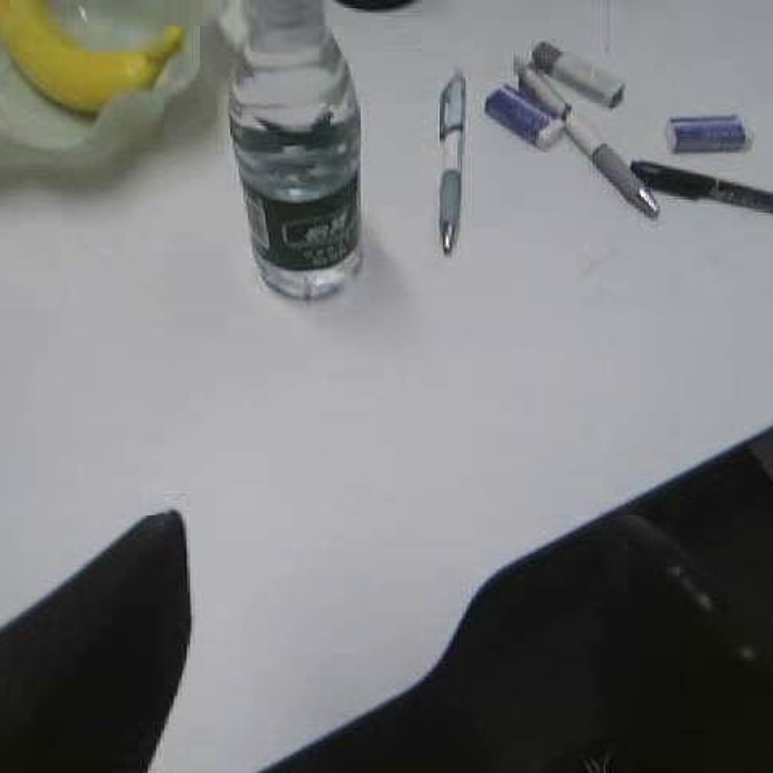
Input: What advance is still needed to bring the fingertips level with the bottle?
Output: 23.4 centimeters
Input: How far left or right of the fingertips is the banana?
Output: 17.8 centimeters to the left
Input: Right or left: which way to slide the gripper toward the bottle?
Output: left
Input: how far ahead along the gripper direction is the banana
Output: 39.2 centimeters
